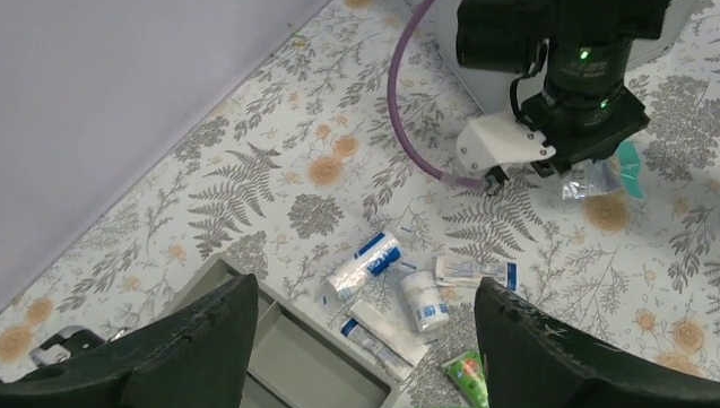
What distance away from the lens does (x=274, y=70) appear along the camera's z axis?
0.67 meters

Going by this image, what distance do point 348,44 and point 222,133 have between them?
21.1 cm

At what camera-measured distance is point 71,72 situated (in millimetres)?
484

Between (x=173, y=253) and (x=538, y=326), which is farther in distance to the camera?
(x=173, y=253)

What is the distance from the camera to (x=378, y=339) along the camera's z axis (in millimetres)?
471

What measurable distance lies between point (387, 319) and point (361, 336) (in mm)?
31

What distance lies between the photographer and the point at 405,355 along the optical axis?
454 millimetres

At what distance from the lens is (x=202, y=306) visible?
0.368 feet

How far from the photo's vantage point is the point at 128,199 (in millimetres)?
591

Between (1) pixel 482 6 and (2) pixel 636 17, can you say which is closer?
(2) pixel 636 17

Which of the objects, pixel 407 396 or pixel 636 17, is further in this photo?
pixel 407 396

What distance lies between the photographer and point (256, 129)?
621mm

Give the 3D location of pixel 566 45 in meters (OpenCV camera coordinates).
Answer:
(0.138, -0.105, 0.324)

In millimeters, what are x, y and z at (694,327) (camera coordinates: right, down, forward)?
(318, 117, 446)

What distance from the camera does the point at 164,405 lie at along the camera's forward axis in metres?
0.08

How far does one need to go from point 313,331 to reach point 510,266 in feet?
0.68

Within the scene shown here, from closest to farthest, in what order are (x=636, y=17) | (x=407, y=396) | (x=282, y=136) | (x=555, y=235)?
(x=636, y=17)
(x=407, y=396)
(x=555, y=235)
(x=282, y=136)

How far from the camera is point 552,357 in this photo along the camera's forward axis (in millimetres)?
83

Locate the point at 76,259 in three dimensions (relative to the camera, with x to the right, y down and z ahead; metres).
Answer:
(-0.327, 0.064, 0.560)

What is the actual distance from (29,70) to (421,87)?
0.42m

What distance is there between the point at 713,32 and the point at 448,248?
0.45 m

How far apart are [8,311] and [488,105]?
591mm

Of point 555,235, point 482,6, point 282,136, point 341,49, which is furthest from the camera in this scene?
point 341,49
